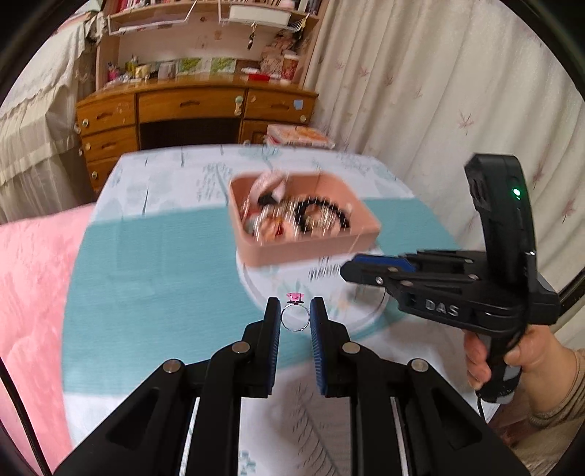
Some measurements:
the tablecloth at column 146, row 264 depth from viewpoint (centimeters) = 22.0
the surface at column 129, row 333 depth (from camera) (centimeters) = 16.6
measured distance the surface at column 203, row 333 to the surface at column 322, row 147 (centimeters) = 85.4
camera-to-surface at column 417, row 150 distance (centimeters) = 52.3
